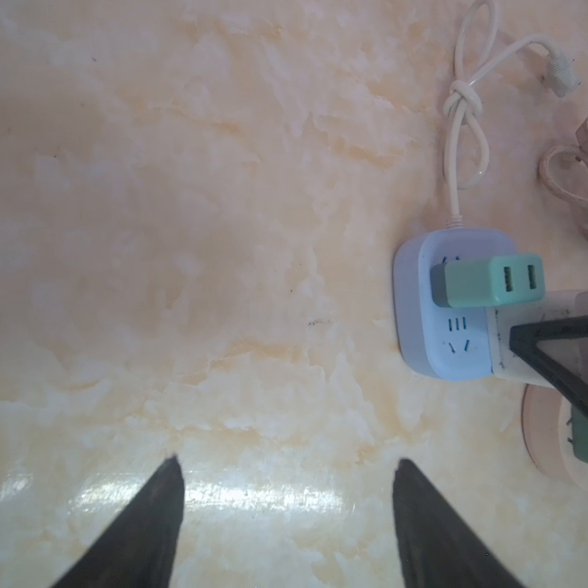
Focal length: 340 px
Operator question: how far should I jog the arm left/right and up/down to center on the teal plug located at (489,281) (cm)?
Right 11.3 cm, up 0.6 cm
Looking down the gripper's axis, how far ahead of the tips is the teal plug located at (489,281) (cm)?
About 10.6 cm
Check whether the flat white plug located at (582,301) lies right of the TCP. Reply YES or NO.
YES
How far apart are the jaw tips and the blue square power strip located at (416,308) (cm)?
About 15.9 cm
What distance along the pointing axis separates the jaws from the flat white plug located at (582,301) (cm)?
About 10.7 cm
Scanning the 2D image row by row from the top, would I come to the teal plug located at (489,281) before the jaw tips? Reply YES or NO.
YES
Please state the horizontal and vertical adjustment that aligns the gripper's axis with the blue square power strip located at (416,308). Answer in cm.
Right 8.7 cm, down 2.5 cm
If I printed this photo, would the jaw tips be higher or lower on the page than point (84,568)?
Higher
